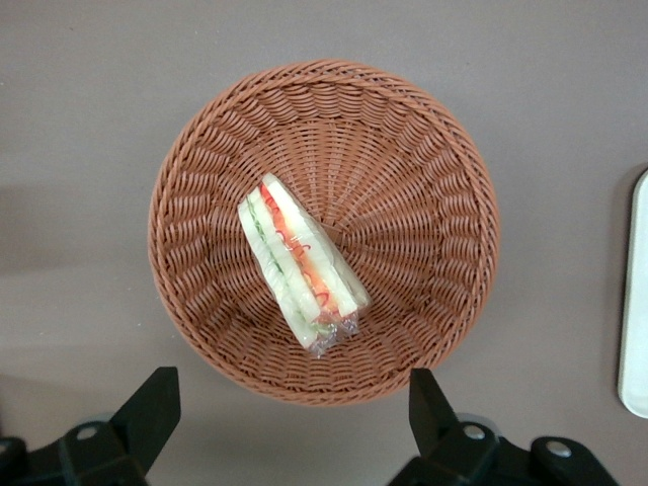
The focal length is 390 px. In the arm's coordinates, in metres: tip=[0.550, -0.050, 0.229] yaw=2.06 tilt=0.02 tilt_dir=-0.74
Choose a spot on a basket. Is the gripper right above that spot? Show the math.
Basket: at (425, 203)
Going straight down, the gripper lands at: (310, 298)
Error right in the picture ≈ 0.101 m
Error up in the picture ≈ 0.057 m
Picture right, in the arm's axes = (cos(yaw), sin(yaw)) = (cos(2.06), sin(2.06)) = (-0.470, 0.883)
Picture up, in the arm's axes = (-sin(yaw), cos(yaw)) = (-0.883, -0.470)
Move = error right × picture right + error up × picture up = 0.101 × (-0.470, 0.883) + 0.057 × (-0.883, -0.470) = (-0.098, 0.062) m
New position = tip + move = (0.550, -0.050) + (-0.098, 0.062) = (0.452, 0.012) m
Distance to move = √((-0.098)² + 0.062²) = 0.116 m
Lined up (within 0.02 m)? 0.116 ≥ 0.02, so no
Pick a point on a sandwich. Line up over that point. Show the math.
Sandwich: at (301, 265)
Going straight down, the gripper lands at: (310, 298)
Error right in the picture ≈ -0.007 m
Error up in the picture ≈ 0.019 m
Picture right, in the arm's axes = (cos(yaw), sin(yaw)) = (cos(2.06), sin(2.06)) = (-0.470, 0.883)
Picture up, in the arm's axes = (-sin(yaw), cos(yaw)) = (-0.883, -0.470)
Move = error right × picture right + error up × picture up = -0.007 × (-0.470, 0.883) + 0.019 × (-0.883, -0.470) = (-0.013, -0.015) m
New position = tip + move = (0.550, -0.050) + (-0.013, -0.015) = (0.537, -0.065) m
Distance to move = √((-0.013)² + (-0.015)²) = 0.01985 m
Lined up before moving (within 0.02 m)? 0.01985 < 0.02, so yes
